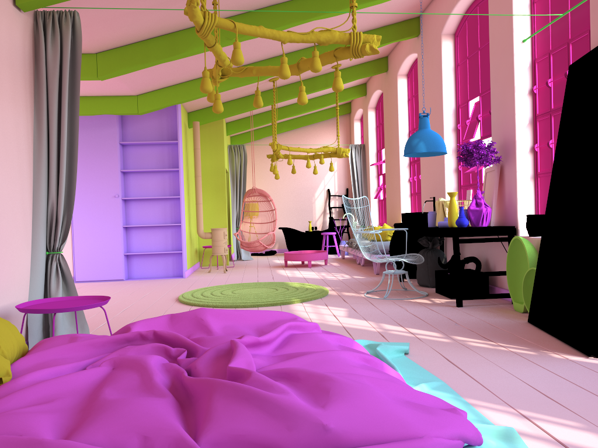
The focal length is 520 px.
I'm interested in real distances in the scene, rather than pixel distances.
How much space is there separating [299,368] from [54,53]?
3650 mm

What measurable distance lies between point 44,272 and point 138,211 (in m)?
4.94

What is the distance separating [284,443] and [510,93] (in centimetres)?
499

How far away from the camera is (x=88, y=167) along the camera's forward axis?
866 cm

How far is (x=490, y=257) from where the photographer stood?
6044mm

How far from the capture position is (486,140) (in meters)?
15.5

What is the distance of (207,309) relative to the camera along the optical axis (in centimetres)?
279

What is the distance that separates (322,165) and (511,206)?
923 cm

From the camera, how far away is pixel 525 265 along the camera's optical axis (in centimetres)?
511

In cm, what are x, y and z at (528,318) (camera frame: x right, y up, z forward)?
(199, -76, 448)

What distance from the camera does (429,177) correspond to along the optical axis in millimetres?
8075

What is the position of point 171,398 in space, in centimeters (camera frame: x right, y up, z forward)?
(-43, -57, 175)

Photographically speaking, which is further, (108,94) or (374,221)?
(374,221)

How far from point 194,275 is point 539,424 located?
762 centimetres

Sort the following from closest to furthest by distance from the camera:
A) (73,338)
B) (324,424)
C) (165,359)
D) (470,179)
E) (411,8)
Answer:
(324,424) → (165,359) → (73,338) → (470,179) → (411,8)

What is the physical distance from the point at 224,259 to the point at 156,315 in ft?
13.5

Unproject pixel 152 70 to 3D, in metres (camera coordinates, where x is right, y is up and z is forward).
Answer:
(-1.99, 2.18, 7.05)

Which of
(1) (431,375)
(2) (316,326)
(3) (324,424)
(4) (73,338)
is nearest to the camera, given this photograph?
(3) (324,424)

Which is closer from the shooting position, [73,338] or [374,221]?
[73,338]

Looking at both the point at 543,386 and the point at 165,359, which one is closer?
the point at 165,359

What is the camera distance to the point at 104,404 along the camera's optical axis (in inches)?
64.3

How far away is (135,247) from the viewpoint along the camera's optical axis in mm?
9003

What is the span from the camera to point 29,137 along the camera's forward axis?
4128mm
